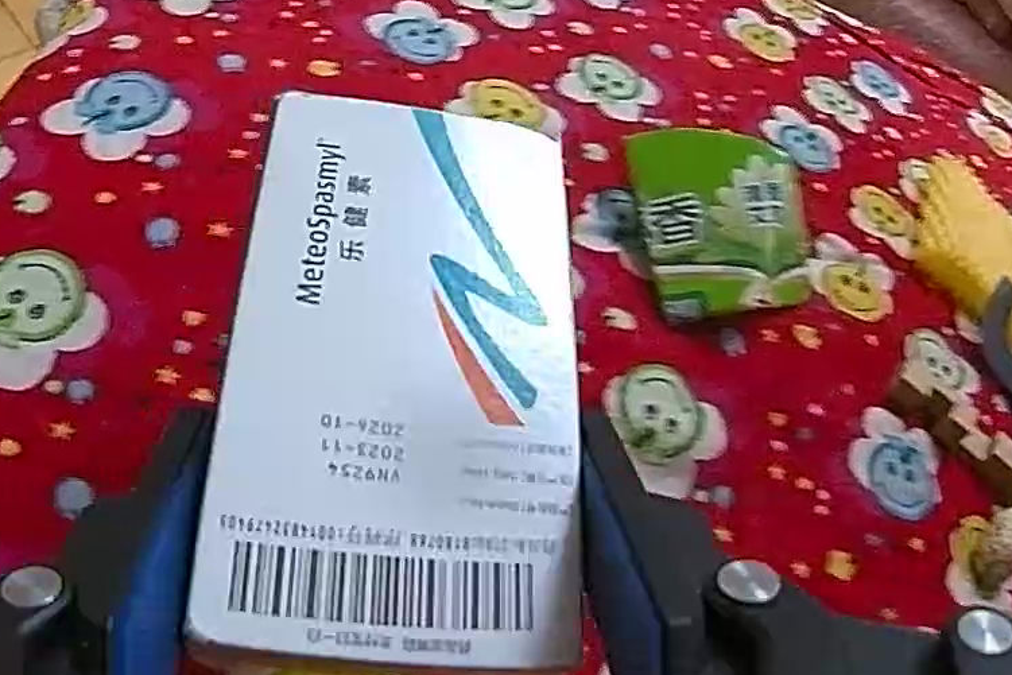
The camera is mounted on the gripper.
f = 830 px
Please work out how wide the white medicine box is. Tell me briefly.
Answer:
48 mm
The red smiley-face tablecloth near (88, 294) or the white medicine box, farther from camera? Answer in a sentence.
Answer:
The red smiley-face tablecloth sits farther back.
